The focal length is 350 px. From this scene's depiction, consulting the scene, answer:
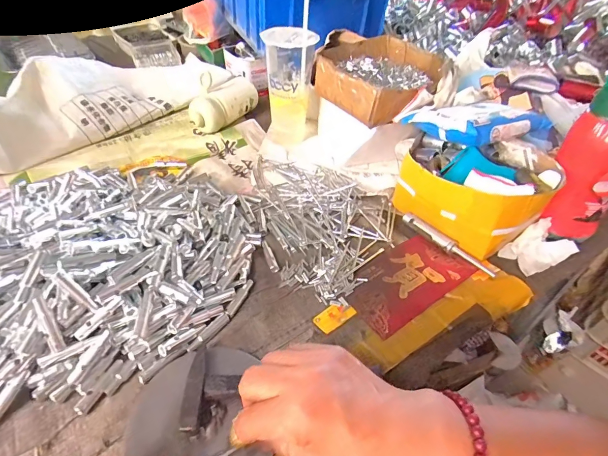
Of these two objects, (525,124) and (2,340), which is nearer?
(2,340)

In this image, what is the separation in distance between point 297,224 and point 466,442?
0.315m

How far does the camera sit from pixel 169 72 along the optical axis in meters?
0.816

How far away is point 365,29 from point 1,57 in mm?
872

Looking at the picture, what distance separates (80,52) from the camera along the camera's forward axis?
0.835 meters

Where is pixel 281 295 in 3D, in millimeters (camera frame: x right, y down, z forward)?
(-26, 79, 402)

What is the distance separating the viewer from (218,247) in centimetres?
41.4

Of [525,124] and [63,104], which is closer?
[525,124]

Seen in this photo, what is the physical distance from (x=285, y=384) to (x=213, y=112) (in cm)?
52.9

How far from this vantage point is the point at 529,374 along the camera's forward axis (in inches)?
35.85

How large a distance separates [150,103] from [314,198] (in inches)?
16.40

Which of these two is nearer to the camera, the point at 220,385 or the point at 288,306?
the point at 220,385

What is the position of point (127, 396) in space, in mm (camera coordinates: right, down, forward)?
(-161, 153, 316)

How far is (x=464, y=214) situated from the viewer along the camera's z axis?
41.9 centimetres

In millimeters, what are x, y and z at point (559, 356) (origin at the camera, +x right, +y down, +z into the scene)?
(607, 305, 826)

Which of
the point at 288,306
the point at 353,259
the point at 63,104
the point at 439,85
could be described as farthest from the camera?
the point at 63,104

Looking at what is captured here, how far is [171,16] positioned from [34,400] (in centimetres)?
115.3

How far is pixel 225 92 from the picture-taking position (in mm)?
651

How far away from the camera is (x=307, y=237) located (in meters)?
0.466

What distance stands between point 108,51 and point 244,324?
38.50 inches

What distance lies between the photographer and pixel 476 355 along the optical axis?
0.735m

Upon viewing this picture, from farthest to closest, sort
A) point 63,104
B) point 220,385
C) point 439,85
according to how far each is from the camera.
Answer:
1. point 63,104
2. point 439,85
3. point 220,385

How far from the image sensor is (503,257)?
0.444 meters
